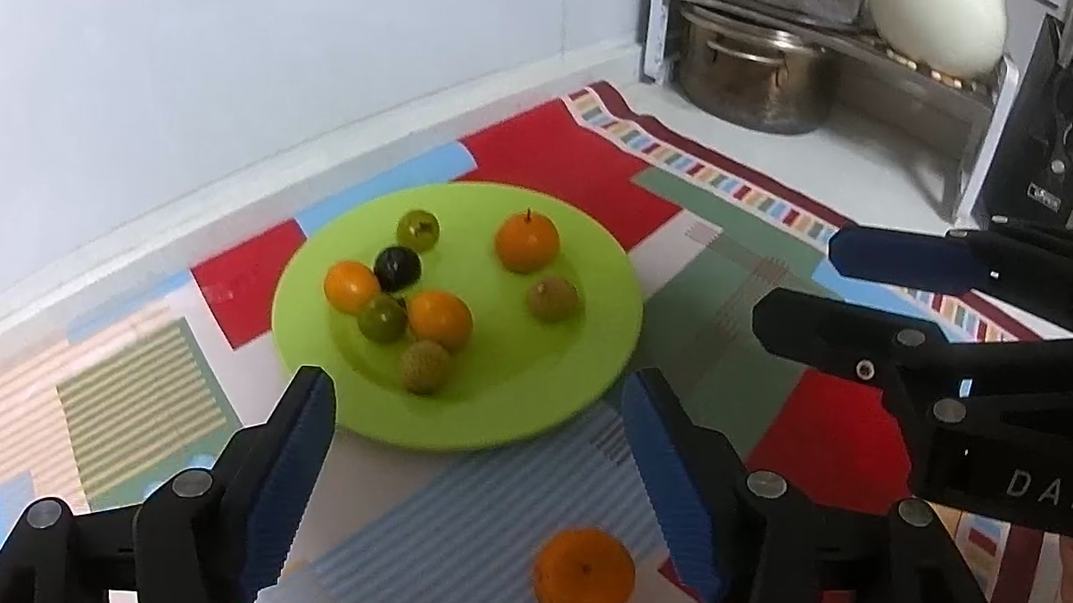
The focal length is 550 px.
**Question:** Which one would leave more free room on a small plate if set down on it, the green plate seen at 522,373 or the orange seen at 581,579?
1. the orange
2. the green plate
**Answer:** 1.

**Question:** If an opening were sized for the steel pot seen at 755,75 but the orange seen at 581,579 needed to pass through, would it be too narrow or too wide?
1. too wide
2. too narrow
**Answer:** 1.

**Question:** Suppose the steel pot seen at 755,75 and a cup placed at the exact middle of the image trade positions. Which way does the cup travel, right or left?
1. right
2. left
**Answer:** 1.

